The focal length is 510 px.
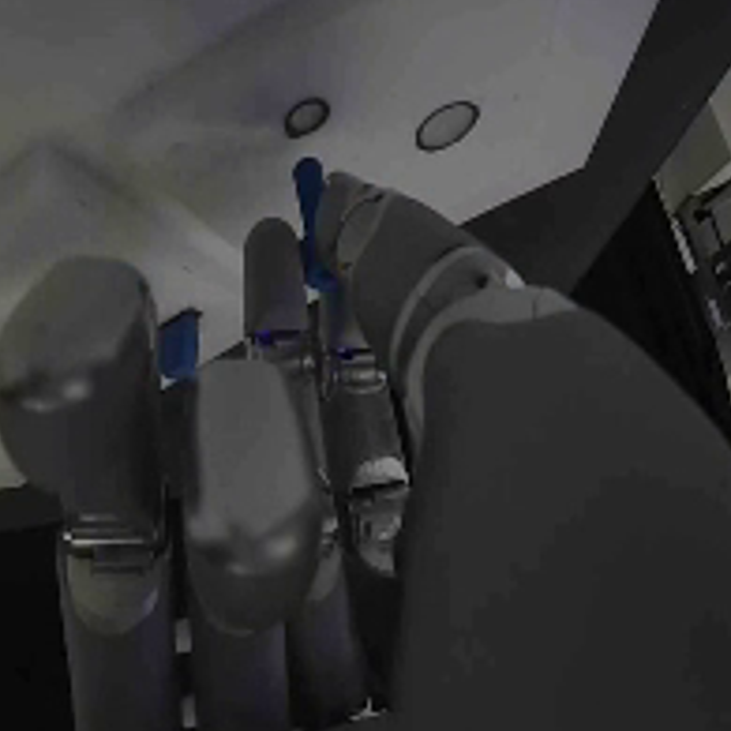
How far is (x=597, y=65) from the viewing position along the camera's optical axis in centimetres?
16.8

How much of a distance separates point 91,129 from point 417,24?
78mm

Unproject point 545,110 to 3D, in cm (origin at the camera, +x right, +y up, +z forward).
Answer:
(6.9, 8.3, 18.4)

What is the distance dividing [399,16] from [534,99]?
7.9 centimetres

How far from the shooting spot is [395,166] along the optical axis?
17.0 centimetres

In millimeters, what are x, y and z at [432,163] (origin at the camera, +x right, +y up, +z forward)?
(23, 60, 179)

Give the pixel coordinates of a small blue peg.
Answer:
(309, 215)

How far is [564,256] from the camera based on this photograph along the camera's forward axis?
424mm

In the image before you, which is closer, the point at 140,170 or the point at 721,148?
the point at 140,170

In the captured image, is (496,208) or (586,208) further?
(586,208)

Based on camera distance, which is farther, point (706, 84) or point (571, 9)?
point (706, 84)

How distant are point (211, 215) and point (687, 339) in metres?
1.45

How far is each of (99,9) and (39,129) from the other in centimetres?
2.7

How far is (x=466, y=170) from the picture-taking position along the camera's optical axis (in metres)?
0.20

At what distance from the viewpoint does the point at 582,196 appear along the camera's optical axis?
309 mm

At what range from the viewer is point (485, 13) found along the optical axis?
116 millimetres

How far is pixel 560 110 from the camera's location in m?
0.19

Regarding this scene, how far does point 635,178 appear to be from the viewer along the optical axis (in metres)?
0.32
